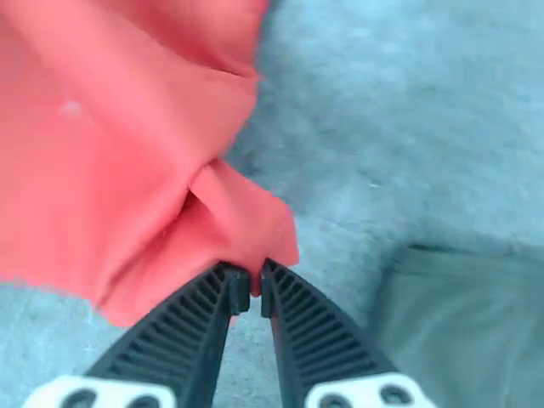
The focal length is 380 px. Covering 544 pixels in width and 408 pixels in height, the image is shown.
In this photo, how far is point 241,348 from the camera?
0.906 feet

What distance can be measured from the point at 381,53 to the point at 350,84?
0.092ft

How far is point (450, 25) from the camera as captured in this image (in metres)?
0.254

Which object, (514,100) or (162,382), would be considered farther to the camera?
(514,100)

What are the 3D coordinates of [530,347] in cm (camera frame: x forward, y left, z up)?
(27.4, -17.9, -10.2)

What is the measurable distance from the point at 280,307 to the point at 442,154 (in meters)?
0.206

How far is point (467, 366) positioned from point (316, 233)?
14.0cm

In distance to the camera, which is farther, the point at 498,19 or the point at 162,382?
the point at 498,19

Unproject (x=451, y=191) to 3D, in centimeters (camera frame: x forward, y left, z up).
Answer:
(27.3, -12.2, 0.9)

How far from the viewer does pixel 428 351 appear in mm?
264

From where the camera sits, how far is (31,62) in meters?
0.197

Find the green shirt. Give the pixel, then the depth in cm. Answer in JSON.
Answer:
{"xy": [450, 314], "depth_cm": 26.1}

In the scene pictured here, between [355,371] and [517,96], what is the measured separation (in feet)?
0.856

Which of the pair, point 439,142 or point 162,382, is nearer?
point 162,382

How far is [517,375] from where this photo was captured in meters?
0.273

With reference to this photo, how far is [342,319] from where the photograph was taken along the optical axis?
0.323 ft

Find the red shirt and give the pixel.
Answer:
[127,170]

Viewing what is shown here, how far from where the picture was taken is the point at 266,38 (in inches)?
9.62

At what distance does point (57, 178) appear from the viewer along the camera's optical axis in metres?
0.204
